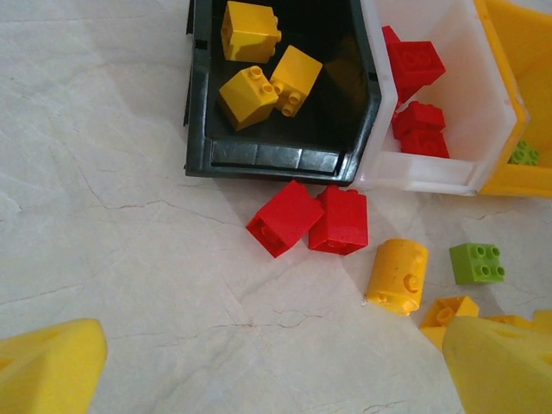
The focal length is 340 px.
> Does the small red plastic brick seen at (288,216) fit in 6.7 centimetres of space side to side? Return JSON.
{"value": true}
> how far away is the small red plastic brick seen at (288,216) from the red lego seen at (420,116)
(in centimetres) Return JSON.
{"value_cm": 16.2}
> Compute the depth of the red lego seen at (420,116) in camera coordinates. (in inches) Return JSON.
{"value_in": 11.5}
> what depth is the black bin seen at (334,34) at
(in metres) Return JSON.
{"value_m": 0.265}
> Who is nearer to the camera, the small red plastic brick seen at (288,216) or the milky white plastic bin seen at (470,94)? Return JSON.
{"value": "small red plastic brick"}
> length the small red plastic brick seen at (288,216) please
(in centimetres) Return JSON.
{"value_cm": 4.8}
